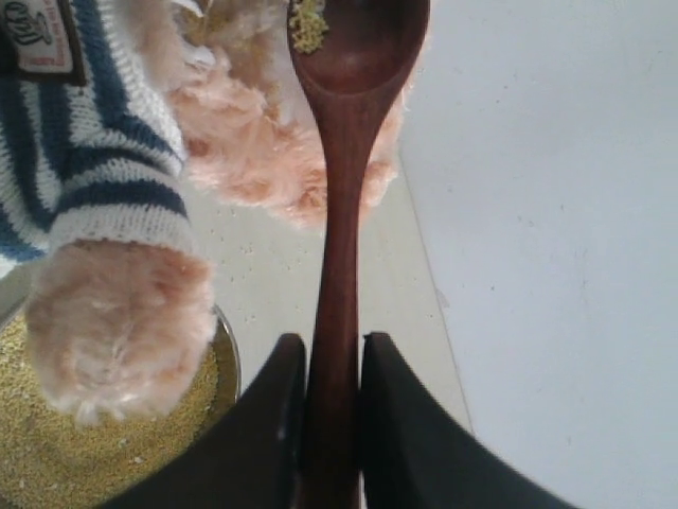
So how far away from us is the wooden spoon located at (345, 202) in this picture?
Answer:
4.7 in.
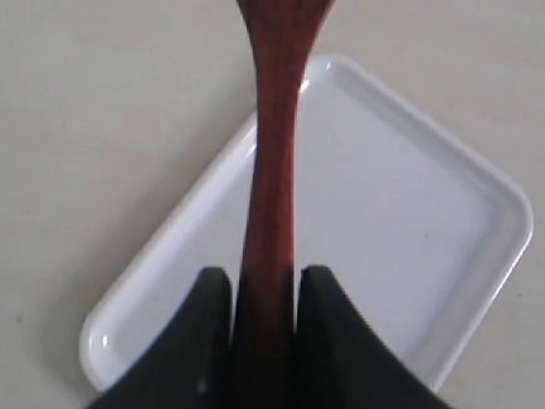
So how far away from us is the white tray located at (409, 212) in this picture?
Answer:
16.0 in.
